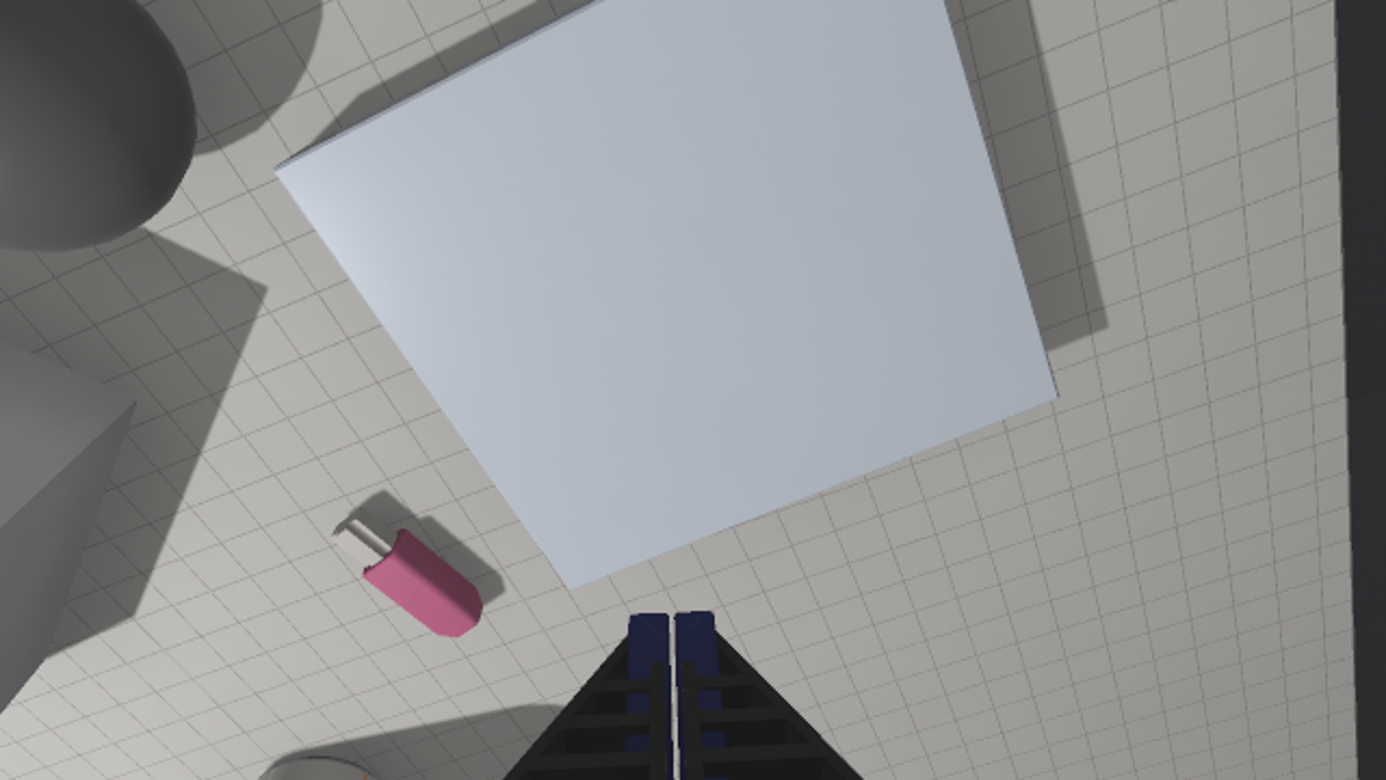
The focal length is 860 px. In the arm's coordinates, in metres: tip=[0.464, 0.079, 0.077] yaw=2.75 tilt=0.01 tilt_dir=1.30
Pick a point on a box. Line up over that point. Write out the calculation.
Box: at (689, 261)
Going straight down, the gripper lands at: (661, 310)
Offset right in the image ≈ 0.008 m
Offset up in the image ≈ 0.013 m
Image right, in the arm's axes = (cos(yaw), sin(yaw)) = (cos(2.75), sin(2.75)) = (-0.924, 0.382)
Image up, in the arm's axes = (-sin(yaw), cos(yaw)) = (-0.382, -0.924)
Move = offset right × image right + offset up × image up = 0.008 × (-0.924, 0.382) + 0.013 × (-0.382, -0.924) = (-0.012, -0.009) m
Goal = tip + move = (0.464, 0.079) + (-0.012, -0.009) = (0.452, 0.070) m
Length of the move = √((-0.012)² + (-0.009)²) = 0.015 m
Lined up before moving (within 0.02 m)? 0.015 < 0.02, so yes
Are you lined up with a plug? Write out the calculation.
Plug: at (410, 575)
Going straight down, the gripper lands at: (661, 310)
Offset right in the image ≈ -0.081 m
Offset up in the image ≈ -0.091 m
Image right, in the arm's axes = (cos(yaw), sin(yaw)) = (cos(2.75), sin(2.75)) = (-0.924, 0.382)
Image up, in the arm's axes = (-sin(yaw), cos(yaw)) = (-0.382, -0.924)
Move = offset right × image right + offset up × image up = -0.081 × (-0.924, 0.382) + (-0.091) × (-0.382, -0.924) = (0.110, 0.053) m
Goal = tip + move = (0.464, 0.079) + (0.110, 0.053) = (0.574, 0.132) m
Length of the move = √(0.110² + 0.053²) = 0.122 m
Lined up (within 0.02 m)? 0.122 ≥ 0.02, so no
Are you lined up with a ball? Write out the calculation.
Ball: at (87, 122)
Going straight down, the gripper lands at: (661, 310)
Offset right in the image ≈ -0.109 m
Offset up in the image ≈ 0.055 m
Image right, in the arm's axes = (cos(yaw), sin(yaw)) = (cos(2.75), sin(2.75)) = (-0.924, 0.382)
Image up, in the arm's axes = (-sin(yaw), cos(yaw)) = (-0.382, -0.924)
Move = offset right × image right + offset up × image up = -0.109 × (-0.924, 0.382) + 0.055 × (-0.382, -0.924) = (0.080, -0.092) m
Goal = tip + move = (0.464, 0.079) + (0.080, -0.092) = (0.544, -0.013) m
Length of the move = √(0.080² + (-0.092)²) = 0.122 m
Lined up (within 0.02 m)? 0.122 ≥ 0.02, so no
